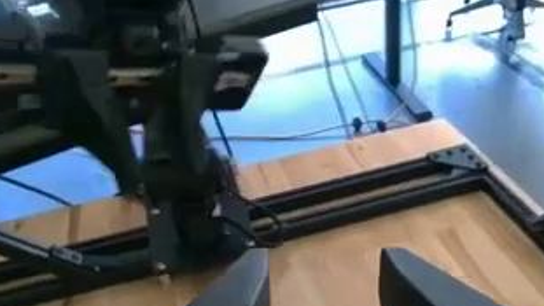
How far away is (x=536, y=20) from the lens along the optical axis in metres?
3.322

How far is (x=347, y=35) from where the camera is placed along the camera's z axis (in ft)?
11.194

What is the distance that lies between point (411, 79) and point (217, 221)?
2.372 meters

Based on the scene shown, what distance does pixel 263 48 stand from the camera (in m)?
0.378

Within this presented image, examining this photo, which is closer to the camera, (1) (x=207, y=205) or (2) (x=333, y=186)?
(1) (x=207, y=205)

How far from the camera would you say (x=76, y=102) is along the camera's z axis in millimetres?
308

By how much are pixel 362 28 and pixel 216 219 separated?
9.770 feet

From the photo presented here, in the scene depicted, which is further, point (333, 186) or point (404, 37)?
point (404, 37)

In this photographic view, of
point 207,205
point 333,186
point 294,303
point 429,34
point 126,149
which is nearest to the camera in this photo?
point 126,149

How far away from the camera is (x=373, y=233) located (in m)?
0.684

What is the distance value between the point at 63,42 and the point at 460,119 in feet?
7.812

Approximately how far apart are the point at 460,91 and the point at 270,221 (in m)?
2.227

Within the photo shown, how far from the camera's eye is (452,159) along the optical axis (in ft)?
2.487

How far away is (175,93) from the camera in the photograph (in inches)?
13.42

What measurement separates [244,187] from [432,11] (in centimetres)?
308.5

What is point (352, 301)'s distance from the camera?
23.51 inches

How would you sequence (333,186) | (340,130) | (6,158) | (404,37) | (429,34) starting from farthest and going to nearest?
(429,34) → (404,37) → (340,130) → (6,158) → (333,186)

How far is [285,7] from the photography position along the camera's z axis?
1023mm

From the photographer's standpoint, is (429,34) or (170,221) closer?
(170,221)

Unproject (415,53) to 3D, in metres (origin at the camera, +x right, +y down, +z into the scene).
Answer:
(0.780, -0.538, 3.068)

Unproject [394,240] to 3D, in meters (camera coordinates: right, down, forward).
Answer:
(0.146, 0.104, 0.667)

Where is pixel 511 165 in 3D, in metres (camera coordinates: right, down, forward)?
(0.932, 0.049, 2.177)
